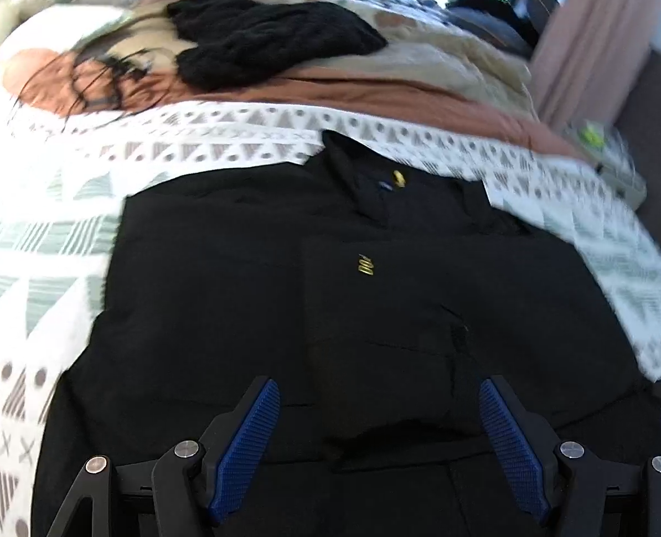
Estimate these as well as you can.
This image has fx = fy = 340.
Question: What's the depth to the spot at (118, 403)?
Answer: It's about 17.6 cm away.

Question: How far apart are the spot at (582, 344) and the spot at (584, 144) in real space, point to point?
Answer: 139.6 cm or so.

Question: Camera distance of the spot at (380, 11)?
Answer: Estimated at 111.9 cm.

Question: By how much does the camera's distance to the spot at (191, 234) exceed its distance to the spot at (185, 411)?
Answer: I'd say 10.8 cm.

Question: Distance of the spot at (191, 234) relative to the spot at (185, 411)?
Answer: About 16.4 cm.

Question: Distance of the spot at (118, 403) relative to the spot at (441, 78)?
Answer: That's roughly 89.5 cm.

